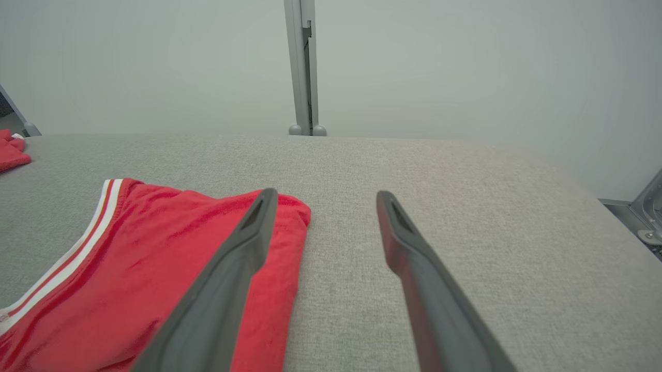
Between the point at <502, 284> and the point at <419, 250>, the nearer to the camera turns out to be the point at <419, 250>.
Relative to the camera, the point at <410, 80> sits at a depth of 602 millimetres.
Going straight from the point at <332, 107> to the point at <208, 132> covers 383 millimetres.
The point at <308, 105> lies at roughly 685 millimetres from the camera.
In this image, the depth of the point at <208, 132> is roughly 759 millimetres.
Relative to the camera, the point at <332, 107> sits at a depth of 672 millimetres.
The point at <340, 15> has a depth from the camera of 540 millimetres.
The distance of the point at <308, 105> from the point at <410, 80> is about 265 millimetres.
